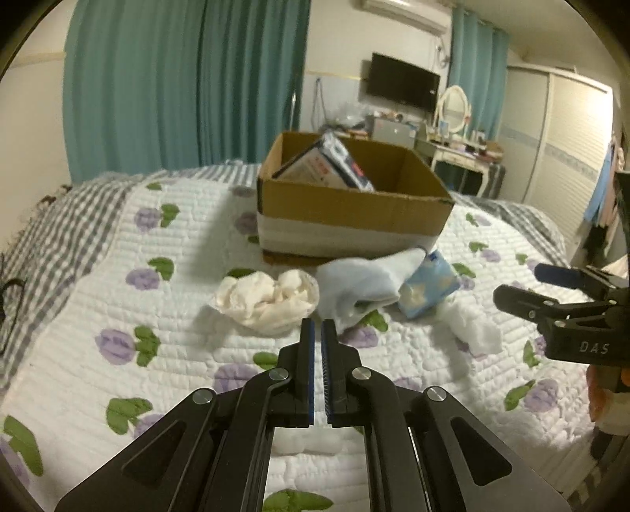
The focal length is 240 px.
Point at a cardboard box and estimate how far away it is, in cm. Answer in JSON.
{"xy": [354, 213], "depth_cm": 23.4}
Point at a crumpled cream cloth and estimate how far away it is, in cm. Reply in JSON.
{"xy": [268, 295], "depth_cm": 21.1}
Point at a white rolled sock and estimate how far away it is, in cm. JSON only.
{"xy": [473, 327], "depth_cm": 19.5}
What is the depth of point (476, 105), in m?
1.707
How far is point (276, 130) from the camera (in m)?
1.909
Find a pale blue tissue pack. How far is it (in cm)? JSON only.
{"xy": [429, 288], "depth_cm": 23.9}
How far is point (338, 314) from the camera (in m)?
0.218
